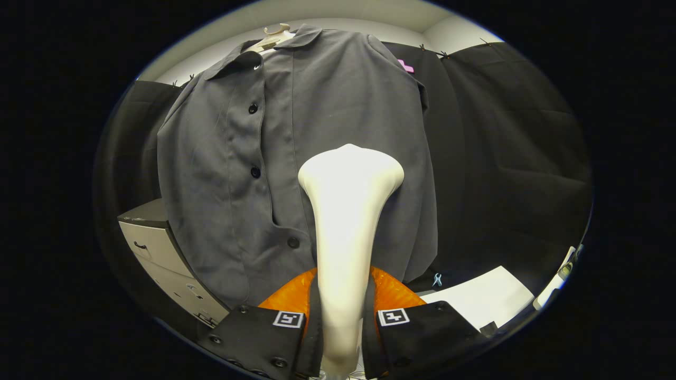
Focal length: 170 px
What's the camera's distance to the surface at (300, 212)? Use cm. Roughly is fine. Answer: Around 20 cm.
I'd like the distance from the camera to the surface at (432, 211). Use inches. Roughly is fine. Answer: 9 in.
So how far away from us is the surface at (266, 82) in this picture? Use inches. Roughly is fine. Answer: Approximately 7 in.
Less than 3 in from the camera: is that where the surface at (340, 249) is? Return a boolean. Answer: False
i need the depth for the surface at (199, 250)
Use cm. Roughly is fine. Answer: The surface at (199, 250) sits about 19 cm away.
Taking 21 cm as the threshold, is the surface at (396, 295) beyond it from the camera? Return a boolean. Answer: False
